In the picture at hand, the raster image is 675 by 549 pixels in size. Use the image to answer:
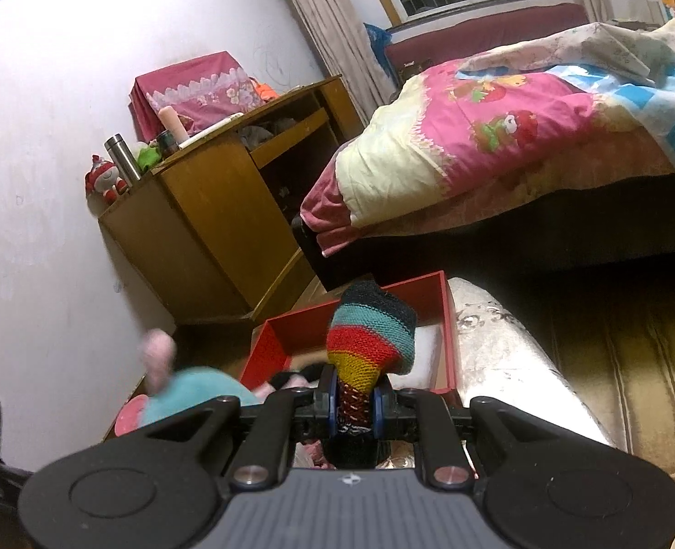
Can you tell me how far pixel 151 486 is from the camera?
0.150 ft

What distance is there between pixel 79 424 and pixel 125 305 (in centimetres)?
46.4

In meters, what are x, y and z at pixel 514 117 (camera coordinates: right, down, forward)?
(0.257, -0.237, 0.415)

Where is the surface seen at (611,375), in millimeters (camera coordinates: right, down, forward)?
(517, 182, 467)

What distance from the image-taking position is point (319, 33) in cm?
231.2

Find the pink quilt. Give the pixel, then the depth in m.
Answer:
(508, 128), 0.420 m

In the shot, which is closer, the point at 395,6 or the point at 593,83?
the point at 593,83

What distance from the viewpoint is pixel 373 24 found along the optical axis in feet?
7.687

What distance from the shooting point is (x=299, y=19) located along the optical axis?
2407 millimetres

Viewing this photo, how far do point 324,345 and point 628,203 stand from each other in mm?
559

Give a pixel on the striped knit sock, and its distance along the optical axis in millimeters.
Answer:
(371, 338), 116 millimeters

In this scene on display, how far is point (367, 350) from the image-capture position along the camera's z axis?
0.114m

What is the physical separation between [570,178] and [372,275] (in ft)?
1.318

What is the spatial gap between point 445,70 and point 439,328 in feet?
3.714

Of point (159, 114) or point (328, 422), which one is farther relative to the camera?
point (159, 114)

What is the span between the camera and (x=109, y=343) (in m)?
0.969

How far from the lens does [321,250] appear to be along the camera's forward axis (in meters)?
0.656

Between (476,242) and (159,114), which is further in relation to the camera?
(159,114)

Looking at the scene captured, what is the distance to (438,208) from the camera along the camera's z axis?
0.525m
